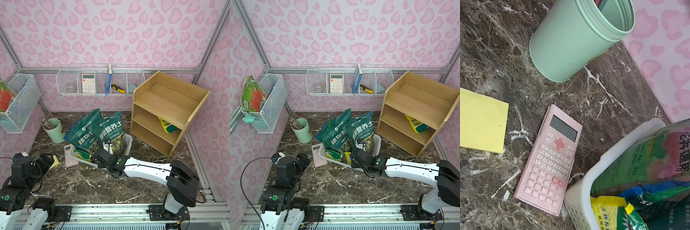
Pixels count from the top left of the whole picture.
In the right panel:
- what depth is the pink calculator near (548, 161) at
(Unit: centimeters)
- The camera is 31.9 cm from the pink calculator near (548, 161).
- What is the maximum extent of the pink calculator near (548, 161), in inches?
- Somewhere around 6.3 in.
